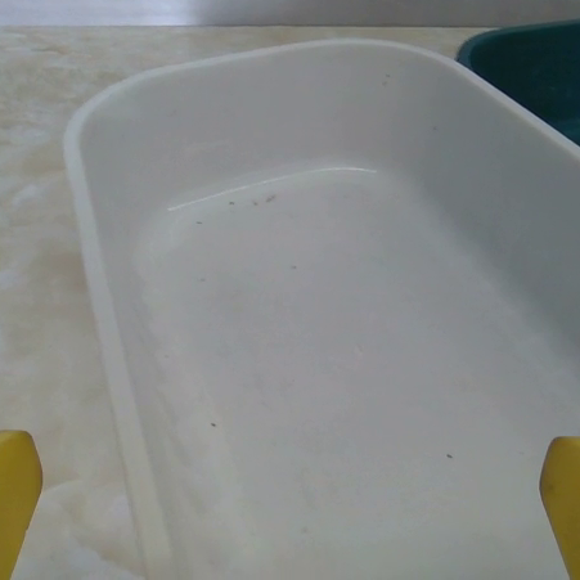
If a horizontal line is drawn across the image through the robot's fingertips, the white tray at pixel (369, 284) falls above it.
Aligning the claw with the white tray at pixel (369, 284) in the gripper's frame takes 3.3 centimeters right and 2.5 centimeters down.
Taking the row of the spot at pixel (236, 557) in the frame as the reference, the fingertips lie above it.
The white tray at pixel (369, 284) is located 12.7 centimeters from the end effector's fingertips.
